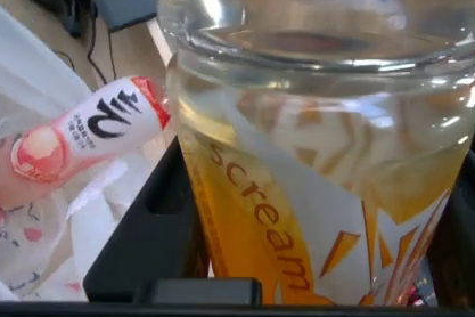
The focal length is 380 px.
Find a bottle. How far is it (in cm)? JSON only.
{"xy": [30, 162], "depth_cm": 33.1}
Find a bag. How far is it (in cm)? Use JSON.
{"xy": [11, 254], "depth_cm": 32.3}
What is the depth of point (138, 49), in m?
0.781
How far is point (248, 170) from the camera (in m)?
0.071
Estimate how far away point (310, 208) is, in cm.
7.1
